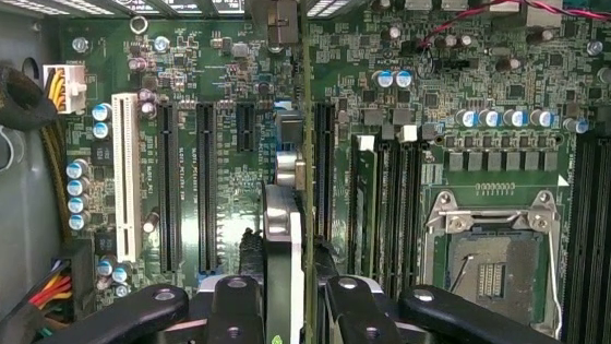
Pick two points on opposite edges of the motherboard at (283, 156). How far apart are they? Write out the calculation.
Real size ≈ 27.5 cm
Endpoints: (67, 142), (573, 175)
Size in pixels = √((573 - 67)² + (175 - 142)²) = 507 px
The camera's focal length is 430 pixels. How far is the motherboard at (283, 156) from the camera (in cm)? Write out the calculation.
Depth = focal length · real size / size in pixels = 430 · 27.5 / 507 = 23.3 cm
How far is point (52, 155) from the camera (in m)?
0.217
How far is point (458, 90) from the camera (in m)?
0.228
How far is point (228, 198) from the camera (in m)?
0.230
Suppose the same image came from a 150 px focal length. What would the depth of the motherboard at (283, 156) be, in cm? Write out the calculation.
Depth = focal length · real size / size in pixels = 150 · 27.5 / 507 = 8.1 cm
